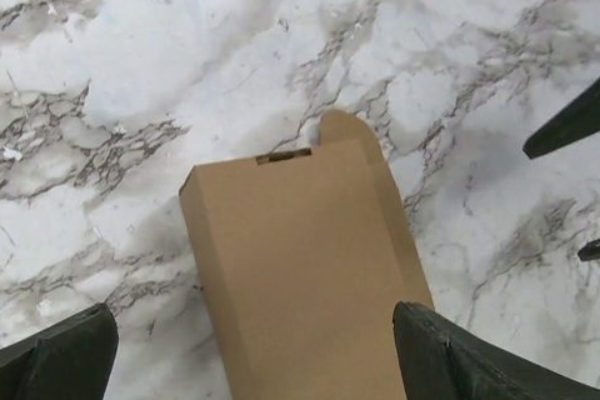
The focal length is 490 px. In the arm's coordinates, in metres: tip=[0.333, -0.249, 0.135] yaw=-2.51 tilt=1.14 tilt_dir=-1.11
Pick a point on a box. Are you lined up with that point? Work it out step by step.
Box: pixel (303, 244)
Where the gripper would land if lowered straight down: (186, 338)
Gap right in the picture ~ 0.046 m
Gap up in the picture ~ 0.042 m
Picture right, in the arm's axes = (cos(yaw), sin(yaw)) = (cos(-2.51), sin(-2.51)) = (-0.807, -0.590)
Picture up, in the arm's axes = (-sin(yaw), cos(yaw)) = (0.590, -0.807)
Move = gap right * picture right + gap up * picture up = 0.046 * (-0.807, -0.590) + 0.042 * (0.590, -0.807) = (-0.012, -0.061) m
New position = tip + move = (0.333, -0.249) + (-0.012, -0.061) = (0.321, -0.310) m
Distance to move = sqrt((-0.012)**2 + (-0.061)**2) = 0.062 m
Lined up (within 0.02 m)? 0.062 >= 0.02, so no
